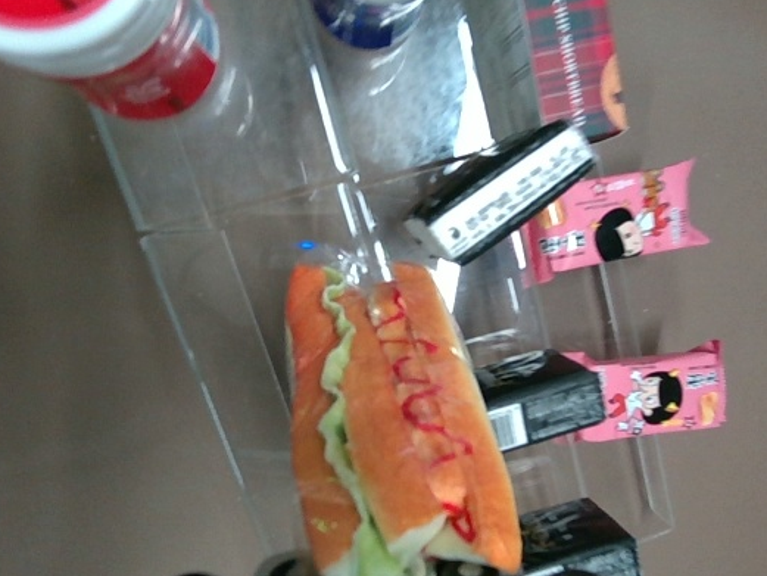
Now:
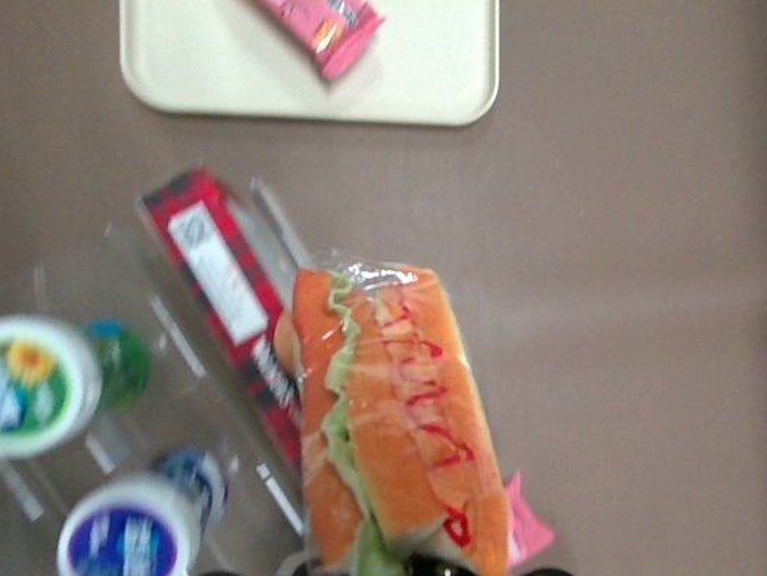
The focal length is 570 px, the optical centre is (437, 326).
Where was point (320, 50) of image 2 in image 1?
out of view
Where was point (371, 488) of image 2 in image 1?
moved
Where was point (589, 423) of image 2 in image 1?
[740, 169]
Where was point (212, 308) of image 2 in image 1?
out of view
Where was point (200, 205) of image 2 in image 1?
out of view
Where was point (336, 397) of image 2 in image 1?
moved
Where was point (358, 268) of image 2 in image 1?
moved
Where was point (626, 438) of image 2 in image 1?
out of view
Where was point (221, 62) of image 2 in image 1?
out of view
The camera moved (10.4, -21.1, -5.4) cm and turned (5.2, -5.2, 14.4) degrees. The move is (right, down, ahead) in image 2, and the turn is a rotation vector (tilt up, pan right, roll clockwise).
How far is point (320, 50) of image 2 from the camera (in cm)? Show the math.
Same point in image 1: out of view, so can't triangulate
Depth by eye ≈ 38.1 cm
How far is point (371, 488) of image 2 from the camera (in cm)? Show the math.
Same point in image 1: it moved, so can't triangulate
Depth by eye ≈ 12.1 cm
